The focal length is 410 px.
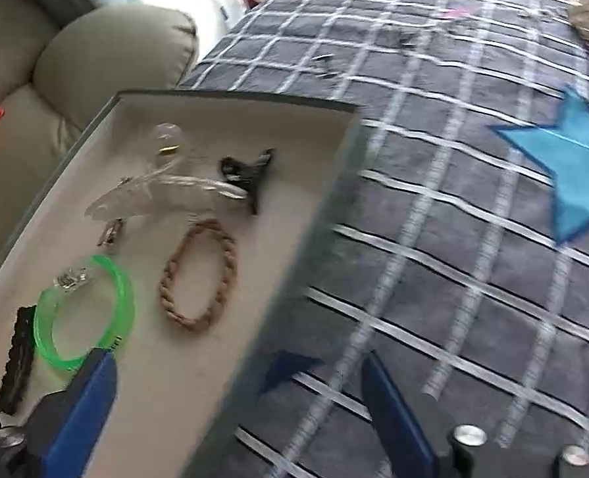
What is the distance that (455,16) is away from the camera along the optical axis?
28.7 cm

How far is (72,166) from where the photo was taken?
0.274m

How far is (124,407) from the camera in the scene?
0.191 m

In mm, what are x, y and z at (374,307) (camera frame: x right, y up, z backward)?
(39, -33, -193)

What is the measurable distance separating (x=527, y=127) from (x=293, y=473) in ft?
0.776

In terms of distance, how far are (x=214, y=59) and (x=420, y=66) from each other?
18.2 cm

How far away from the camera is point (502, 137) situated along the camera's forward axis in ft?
0.725

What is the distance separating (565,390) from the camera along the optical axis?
0.485ft

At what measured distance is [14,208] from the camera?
47.3 centimetres

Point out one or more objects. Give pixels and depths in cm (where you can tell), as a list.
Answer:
- brown beaded bracelet (199, 284)
- black clip (249, 174): 22.6 cm
- white shallow box (183, 407): 18.4 cm
- green bangle (85, 312)

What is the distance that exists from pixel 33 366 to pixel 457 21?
1.360 ft

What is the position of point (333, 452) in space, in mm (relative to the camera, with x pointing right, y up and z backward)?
(20, -95, -163)

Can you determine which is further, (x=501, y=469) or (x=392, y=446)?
(x=392, y=446)

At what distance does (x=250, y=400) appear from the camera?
176 millimetres

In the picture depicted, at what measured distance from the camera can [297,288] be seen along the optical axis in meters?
0.188

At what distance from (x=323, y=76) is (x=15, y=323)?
289 mm

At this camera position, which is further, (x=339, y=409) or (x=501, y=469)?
(x=339, y=409)

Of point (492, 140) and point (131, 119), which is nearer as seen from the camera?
point (492, 140)
